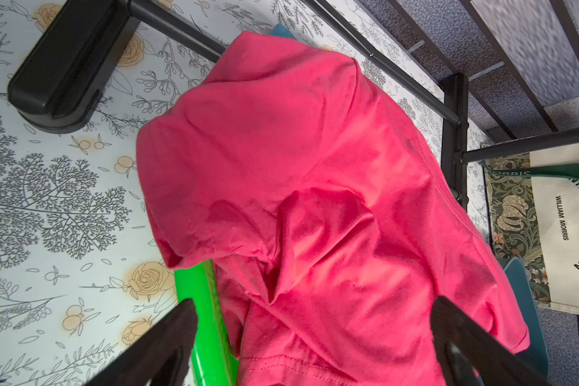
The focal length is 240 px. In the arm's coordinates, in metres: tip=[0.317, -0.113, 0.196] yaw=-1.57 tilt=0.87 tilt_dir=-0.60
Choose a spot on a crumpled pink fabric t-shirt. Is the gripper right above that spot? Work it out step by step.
Crumpled pink fabric t-shirt: at (317, 182)
Spot straight below the gripper: (234, 270)
Gap right in the image ~ 0.070 m
Gap up in the image ~ 0.068 m
Image right, in the arm's axes = (cos(yaw), sin(yaw)) = (cos(-1.57), sin(-1.57)) = (0.001, -1.000)
Image up, in the arm's axes = (-sin(yaw), cos(yaw)) = (1.000, 0.001)
Move = gap right * image right + gap up * image up = 0.070 * (0.001, -1.000) + 0.068 * (1.000, 0.001) = (0.068, -0.070) m
Target = tip + move = (0.317, -0.113) + (0.068, -0.070) = (0.385, -0.183) m
Length of the move = sqrt(0.068**2 + (-0.070)**2) = 0.098 m
Lined up (within 0.02 m)? 0.098 >= 0.02, so no
